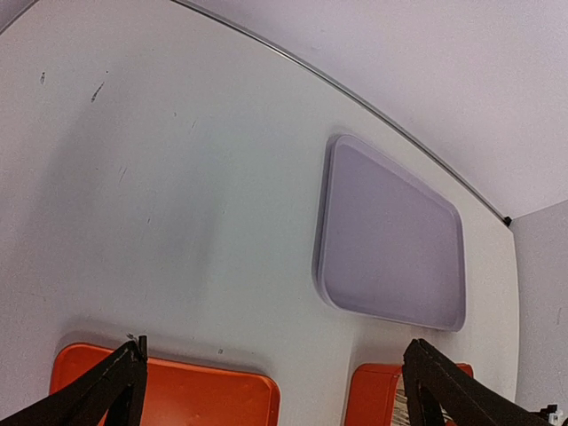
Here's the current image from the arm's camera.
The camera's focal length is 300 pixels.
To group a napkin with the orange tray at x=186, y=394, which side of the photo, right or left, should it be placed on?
Left
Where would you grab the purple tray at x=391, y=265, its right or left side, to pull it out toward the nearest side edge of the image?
Right
